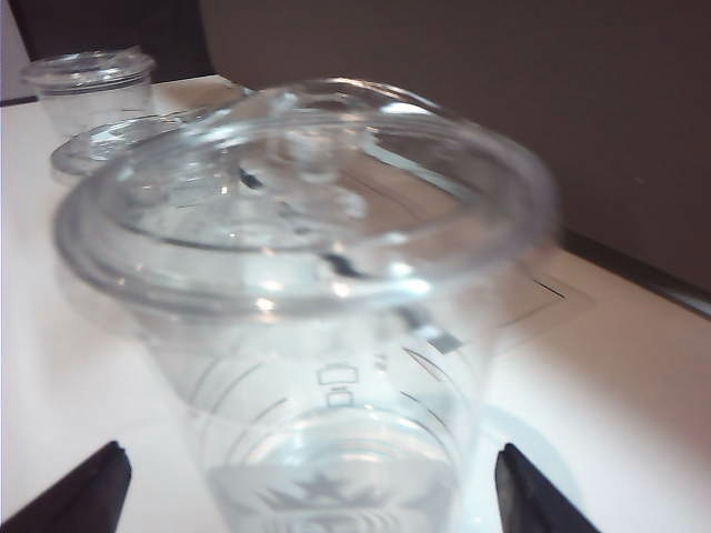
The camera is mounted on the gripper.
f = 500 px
[request] How far is the spot at (673, 112) from me, looking through this camera? Use inches. Roughly is fine.
[reply] 10 inches
[request] Between the spot at (488, 159) and the spot at (398, 396), which is nearer the lens?
[reply] the spot at (398, 396)
[request] Need depth of the spot at (70, 424) from the camera. Use inches. Roughly is fine.
[reply] 9 inches
[request] Estimate the true distance between the spot at (488, 159) and the spot at (70, 424). Use inches. Roughly is fine.
[reply] 12 inches
[request] Check whether the spot at (168, 374) lies at a greater depth than the spot at (528, 234). Return a boolean.
[reply] false
